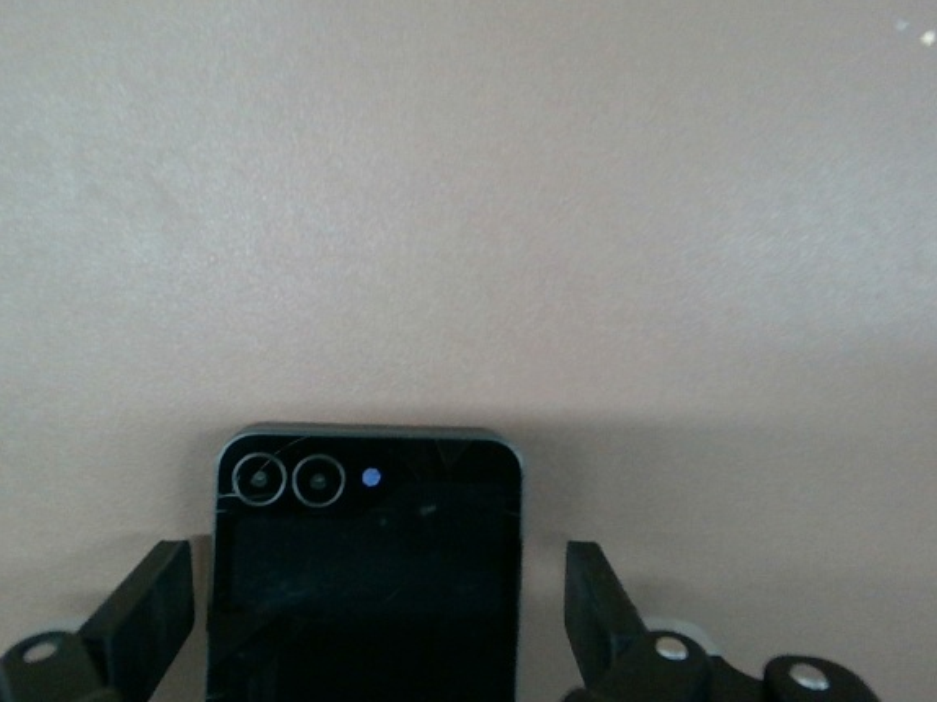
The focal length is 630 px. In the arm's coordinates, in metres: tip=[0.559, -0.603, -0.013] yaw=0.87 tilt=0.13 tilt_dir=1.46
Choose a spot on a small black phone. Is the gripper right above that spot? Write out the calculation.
Small black phone: at (368, 588)
Spot straight below the gripper: (380, 556)
Offset right in the image ≈ -0.004 m
Offset up in the image ≈ 0.002 m
Image right, in the arm's axes = (cos(yaw), sin(yaw)) = (cos(0.87), sin(0.87)) = (0.645, 0.764)
Image up, in the arm's axes = (-sin(yaw), cos(yaw)) = (-0.764, 0.645)
Move = offset right · image right + offset up · image up = -0.004 · (0.645, 0.764) + 0.002 · (-0.764, 0.645) = (-0.004, -0.002) m
New position = tip + move = (0.559, -0.603) + (-0.004, -0.002) = (0.555, -0.605) m
Length of the move = √((-0.004)² + (-0.002)²) = 0.004 m
Lined up (within 0.02 m)? 0.004 < 0.02, so yes
